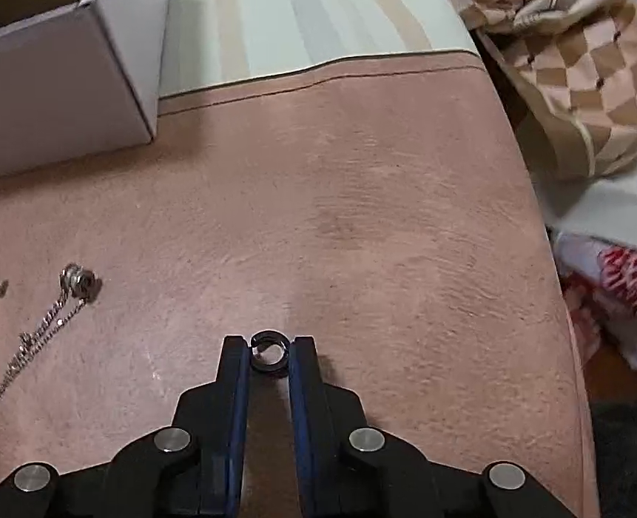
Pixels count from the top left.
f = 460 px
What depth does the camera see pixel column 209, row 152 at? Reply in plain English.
The camera is 17.0 cm from pixel column 209, row 152.
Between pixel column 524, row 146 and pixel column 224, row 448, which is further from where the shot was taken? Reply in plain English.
That would be pixel column 524, row 146.
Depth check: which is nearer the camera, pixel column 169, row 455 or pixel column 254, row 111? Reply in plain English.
That's pixel column 169, row 455.
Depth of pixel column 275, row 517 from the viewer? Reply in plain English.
It's about 11.4 cm away.
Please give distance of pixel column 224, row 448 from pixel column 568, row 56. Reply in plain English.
66.2 cm
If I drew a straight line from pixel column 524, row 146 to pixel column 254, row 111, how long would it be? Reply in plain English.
~52.5 cm
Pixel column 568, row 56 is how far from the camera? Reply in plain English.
Depth: 52.6 cm.
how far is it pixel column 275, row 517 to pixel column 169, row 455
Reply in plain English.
Just about 6.0 cm.
